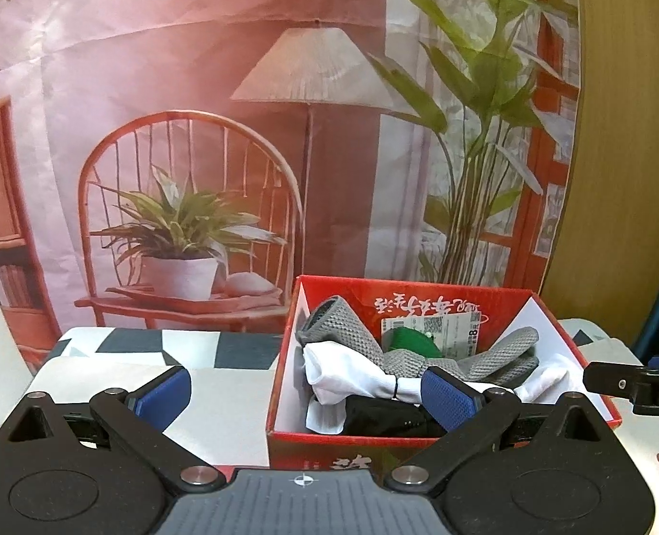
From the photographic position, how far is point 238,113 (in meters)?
0.489

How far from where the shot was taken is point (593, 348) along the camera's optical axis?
1.640 feet

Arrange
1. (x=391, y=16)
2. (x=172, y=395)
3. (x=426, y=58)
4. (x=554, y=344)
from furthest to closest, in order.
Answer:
1. (x=426, y=58)
2. (x=391, y=16)
3. (x=554, y=344)
4. (x=172, y=395)

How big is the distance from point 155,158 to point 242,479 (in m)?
0.560

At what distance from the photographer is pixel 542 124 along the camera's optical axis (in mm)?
522

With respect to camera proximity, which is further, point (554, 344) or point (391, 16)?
point (391, 16)

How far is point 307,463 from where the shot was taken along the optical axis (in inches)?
8.85

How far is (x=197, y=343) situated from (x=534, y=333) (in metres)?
0.448

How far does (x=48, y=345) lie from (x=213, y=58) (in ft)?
2.345

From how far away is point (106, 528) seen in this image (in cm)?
3.6

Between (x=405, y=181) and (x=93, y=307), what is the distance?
25.33 inches

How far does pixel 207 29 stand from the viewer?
1.383ft

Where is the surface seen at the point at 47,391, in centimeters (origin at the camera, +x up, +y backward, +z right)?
(-16.3, -34.8, -37.7)

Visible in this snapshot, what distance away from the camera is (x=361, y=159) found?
541 mm

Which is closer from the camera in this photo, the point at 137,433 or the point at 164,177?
the point at 137,433

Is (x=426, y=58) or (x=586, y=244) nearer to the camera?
(x=426, y=58)

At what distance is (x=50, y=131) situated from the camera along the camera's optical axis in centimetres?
44.5

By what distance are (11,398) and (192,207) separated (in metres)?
0.751

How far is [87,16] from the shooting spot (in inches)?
14.56

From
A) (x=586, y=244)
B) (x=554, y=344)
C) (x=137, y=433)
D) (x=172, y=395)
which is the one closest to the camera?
(x=137, y=433)

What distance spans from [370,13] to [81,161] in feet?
1.711

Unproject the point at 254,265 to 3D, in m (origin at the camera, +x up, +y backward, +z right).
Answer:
(0.004, -0.609, -0.129)

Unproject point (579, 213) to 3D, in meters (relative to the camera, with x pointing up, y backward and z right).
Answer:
(0.112, -0.579, 0.498)
